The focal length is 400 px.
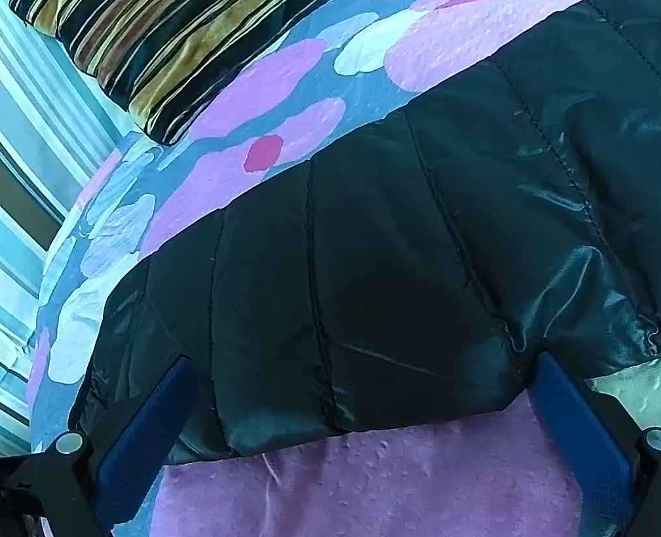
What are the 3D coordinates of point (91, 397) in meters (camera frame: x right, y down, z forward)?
(-0.118, 0.064, 0.166)

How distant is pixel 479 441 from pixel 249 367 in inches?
2.96

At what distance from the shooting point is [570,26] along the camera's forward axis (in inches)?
4.75

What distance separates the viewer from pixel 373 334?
116 mm

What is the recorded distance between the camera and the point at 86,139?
1.748 ft

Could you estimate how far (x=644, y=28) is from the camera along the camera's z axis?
95 mm

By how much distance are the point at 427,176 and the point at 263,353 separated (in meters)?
0.083

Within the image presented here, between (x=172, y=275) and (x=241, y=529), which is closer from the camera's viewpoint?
(x=241, y=529)

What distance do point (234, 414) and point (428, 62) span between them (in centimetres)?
22.2

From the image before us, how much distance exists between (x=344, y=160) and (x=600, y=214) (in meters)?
0.103

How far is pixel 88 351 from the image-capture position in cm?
22.3

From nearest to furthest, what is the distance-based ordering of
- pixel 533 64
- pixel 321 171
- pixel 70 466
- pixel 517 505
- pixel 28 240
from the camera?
pixel 70 466 → pixel 517 505 → pixel 533 64 → pixel 321 171 → pixel 28 240

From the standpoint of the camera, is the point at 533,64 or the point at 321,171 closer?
the point at 533,64

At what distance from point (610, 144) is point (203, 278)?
0.163 metres

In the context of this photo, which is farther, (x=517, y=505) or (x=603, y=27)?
(x=603, y=27)

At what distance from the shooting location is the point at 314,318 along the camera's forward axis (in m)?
0.128

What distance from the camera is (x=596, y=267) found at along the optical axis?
9.6 centimetres

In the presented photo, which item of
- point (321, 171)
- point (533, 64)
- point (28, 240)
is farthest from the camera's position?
point (28, 240)

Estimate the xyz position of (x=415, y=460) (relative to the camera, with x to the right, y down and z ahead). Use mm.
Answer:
(23, 54, 103)

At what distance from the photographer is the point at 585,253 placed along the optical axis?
0.322 ft

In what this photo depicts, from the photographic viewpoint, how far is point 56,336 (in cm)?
26.3

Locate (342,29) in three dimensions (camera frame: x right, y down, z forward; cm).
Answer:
(0.8, -24.4, 36.5)

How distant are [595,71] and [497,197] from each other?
64 millimetres
